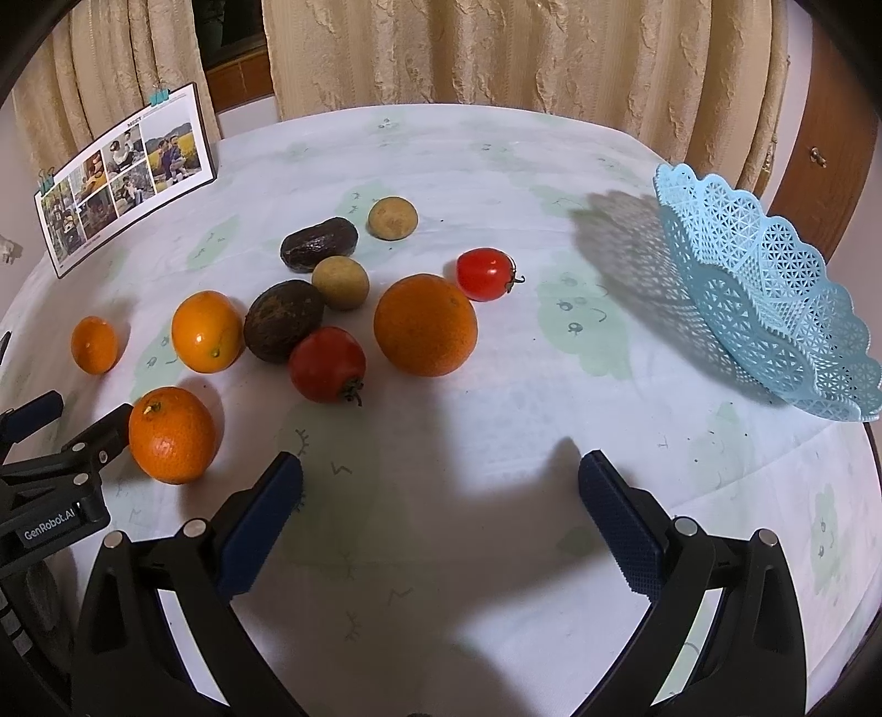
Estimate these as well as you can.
- Does the small orange fruit at pixel (424, 320) measure less than 2cm in width?
a. Yes
b. No
- b.
- Measured from the camera's view, what's the offset of the small orange fruit at pixel (424, 320) from the red fruit at pixel (326, 367) in left/right, up/down and forward/back?
a. 3.4cm left, 1.6cm up and 0.1cm back
b. 3.4cm right, 1.6cm up and 0.1cm back
- b.
